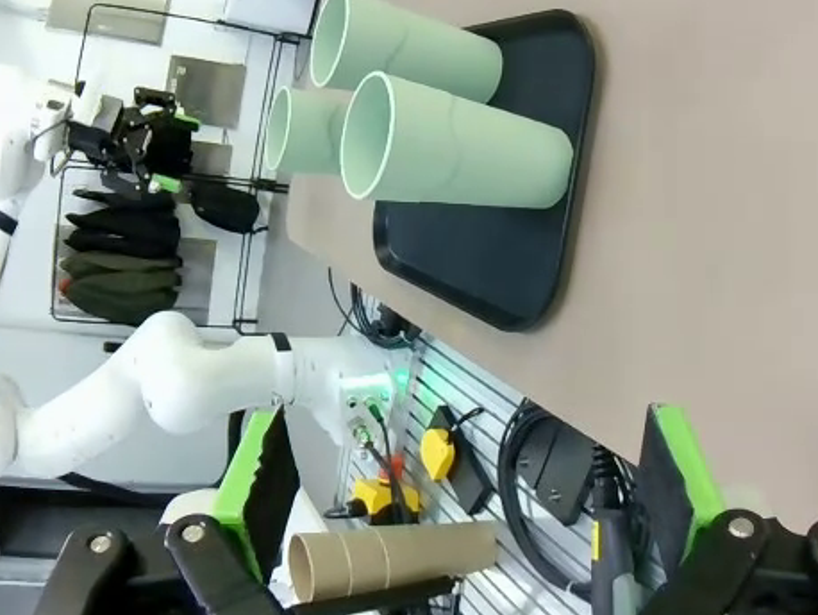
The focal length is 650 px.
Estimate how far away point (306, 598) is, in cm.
62.8
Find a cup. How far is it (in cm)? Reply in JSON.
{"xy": [418, 145], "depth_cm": 40.5}
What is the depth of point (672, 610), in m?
0.081
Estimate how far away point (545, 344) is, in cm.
49.4
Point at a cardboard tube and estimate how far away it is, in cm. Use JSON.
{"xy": [367, 560], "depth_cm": 65.9}
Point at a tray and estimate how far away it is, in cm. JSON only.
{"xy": [493, 261], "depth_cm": 56.5}
